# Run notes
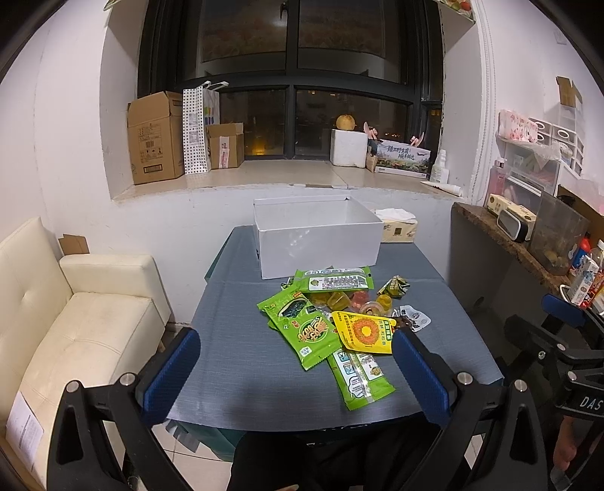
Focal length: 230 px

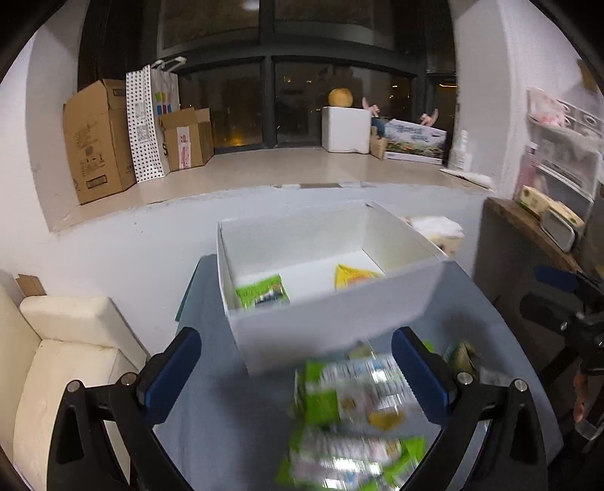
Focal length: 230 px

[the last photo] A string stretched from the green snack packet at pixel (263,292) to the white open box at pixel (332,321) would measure 14.7cm.
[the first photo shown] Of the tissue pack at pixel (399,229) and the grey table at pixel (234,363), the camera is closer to the grey table.
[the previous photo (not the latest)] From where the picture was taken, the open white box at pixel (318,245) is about 48.3cm away.
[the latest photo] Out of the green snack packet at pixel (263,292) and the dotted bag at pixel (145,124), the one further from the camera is the dotted bag.
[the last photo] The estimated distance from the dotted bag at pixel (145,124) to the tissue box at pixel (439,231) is 83.6cm.
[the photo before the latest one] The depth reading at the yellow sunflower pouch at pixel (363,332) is 33.8cm.
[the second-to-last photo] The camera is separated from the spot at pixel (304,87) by 94.1cm.
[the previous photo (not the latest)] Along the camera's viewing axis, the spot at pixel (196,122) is 76.8cm out.
